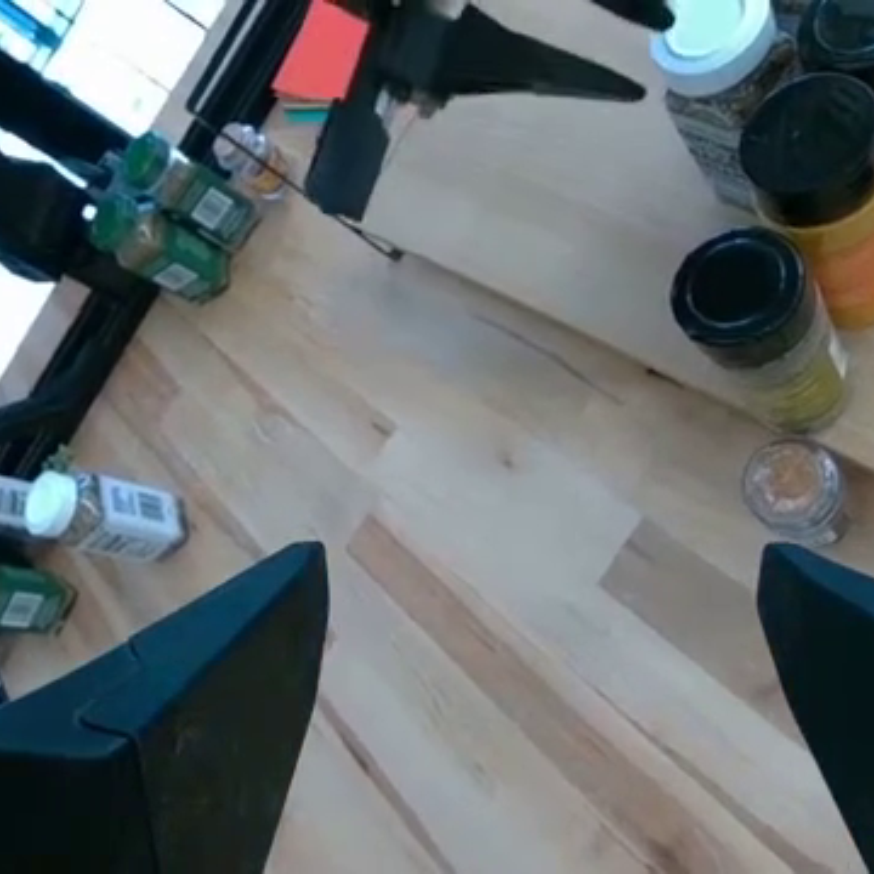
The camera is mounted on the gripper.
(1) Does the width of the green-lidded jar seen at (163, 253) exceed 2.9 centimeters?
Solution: yes
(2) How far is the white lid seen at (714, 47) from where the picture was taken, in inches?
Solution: 11.4 inches
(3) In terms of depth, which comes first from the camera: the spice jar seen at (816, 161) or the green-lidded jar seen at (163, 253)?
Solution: the spice jar
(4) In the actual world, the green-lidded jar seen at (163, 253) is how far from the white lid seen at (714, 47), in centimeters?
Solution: 47.8 centimeters
